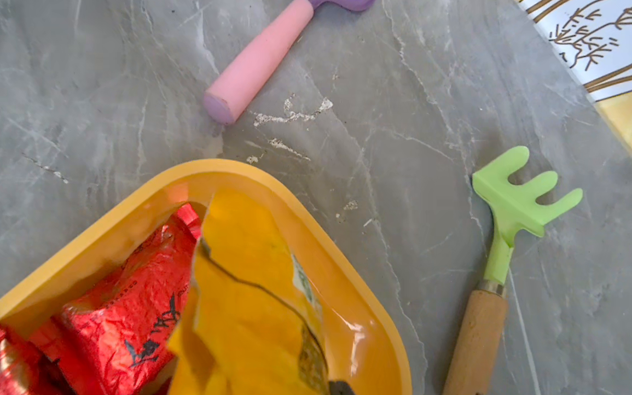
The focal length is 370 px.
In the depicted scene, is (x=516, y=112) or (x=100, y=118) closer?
(x=100, y=118)

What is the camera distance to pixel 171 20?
0.740ft

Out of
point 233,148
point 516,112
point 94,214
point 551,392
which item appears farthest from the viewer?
point 516,112

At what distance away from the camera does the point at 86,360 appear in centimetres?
14.8

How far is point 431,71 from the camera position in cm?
31.4

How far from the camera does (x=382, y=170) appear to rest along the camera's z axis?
0.911 ft

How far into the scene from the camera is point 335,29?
0.280 metres

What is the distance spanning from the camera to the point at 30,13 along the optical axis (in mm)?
189

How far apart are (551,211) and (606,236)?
0.296 feet

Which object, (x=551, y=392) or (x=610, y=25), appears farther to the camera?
(x=610, y=25)

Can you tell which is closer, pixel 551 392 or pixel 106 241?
pixel 106 241

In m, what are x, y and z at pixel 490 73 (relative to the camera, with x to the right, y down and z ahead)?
(0.143, -0.098, 0.342)

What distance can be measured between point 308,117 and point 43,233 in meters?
0.176

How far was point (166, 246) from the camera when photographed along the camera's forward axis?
6.77 inches

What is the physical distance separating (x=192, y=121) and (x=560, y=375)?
32.2cm

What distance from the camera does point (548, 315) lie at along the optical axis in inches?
12.69

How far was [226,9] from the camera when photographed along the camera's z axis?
0.244 metres

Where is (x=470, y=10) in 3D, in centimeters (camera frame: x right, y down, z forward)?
(13.0, -15.2, 34.6)

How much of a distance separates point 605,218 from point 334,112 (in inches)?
10.54

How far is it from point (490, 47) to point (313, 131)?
0.626 ft

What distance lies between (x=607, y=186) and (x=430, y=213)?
0.197 meters

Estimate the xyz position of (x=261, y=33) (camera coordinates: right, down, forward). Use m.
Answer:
(-0.036, -0.099, 0.234)

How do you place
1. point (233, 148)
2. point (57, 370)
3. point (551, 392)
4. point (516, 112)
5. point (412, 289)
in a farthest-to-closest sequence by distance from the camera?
point (516, 112) > point (551, 392) > point (412, 289) > point (233, 148) > point (57, 370)
